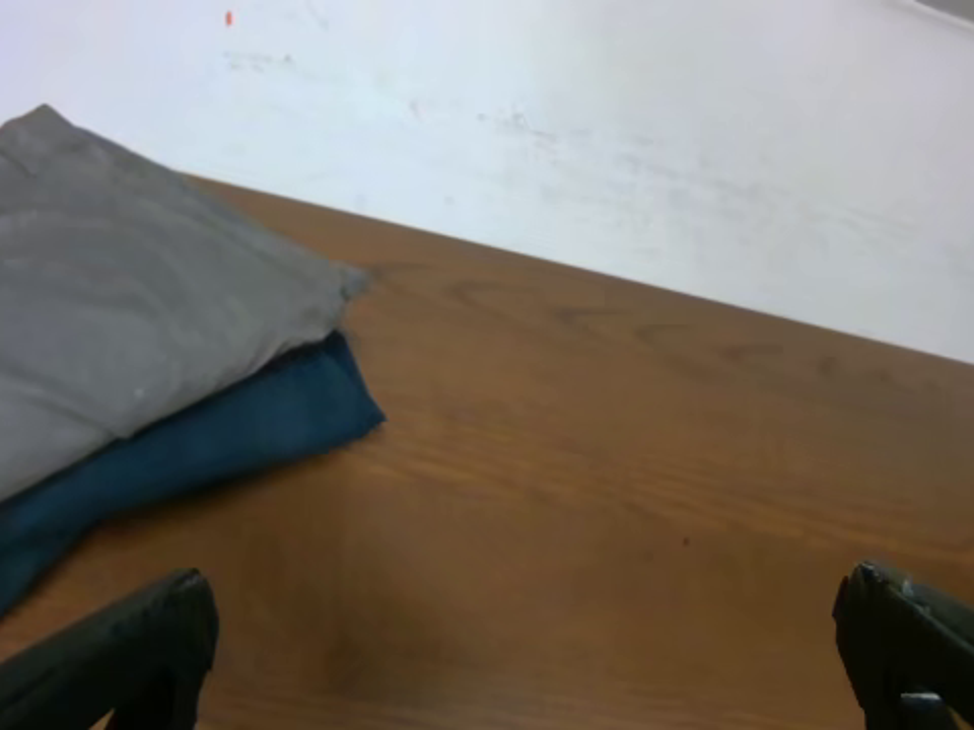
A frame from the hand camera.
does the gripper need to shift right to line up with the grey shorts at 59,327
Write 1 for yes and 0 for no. 0
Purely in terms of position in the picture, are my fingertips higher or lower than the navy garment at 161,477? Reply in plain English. In the picture, the fingertips appear lower than the navy garment at 161,477.
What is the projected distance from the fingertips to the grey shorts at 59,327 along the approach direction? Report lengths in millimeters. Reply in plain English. In the pointing direction, the distance still to close between the jaws and the grey shorts at 59,327 is 218mm.
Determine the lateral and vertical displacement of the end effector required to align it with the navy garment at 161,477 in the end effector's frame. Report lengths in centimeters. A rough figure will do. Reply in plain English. To line the gripper up with the navy garment at 161,477 in its own frame, it should move 19cm left and 13cm down.
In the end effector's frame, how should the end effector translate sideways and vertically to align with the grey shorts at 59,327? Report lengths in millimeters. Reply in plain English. The alignment correction needed for the grey shorts at 59,327 in the tool frame is 225mm left and 49mm down.
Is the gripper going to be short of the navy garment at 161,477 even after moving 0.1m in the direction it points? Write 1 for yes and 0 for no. 1
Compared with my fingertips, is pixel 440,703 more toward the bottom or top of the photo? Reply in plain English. Pixel 440,703 is closer to the bottom edge than the fingertips.
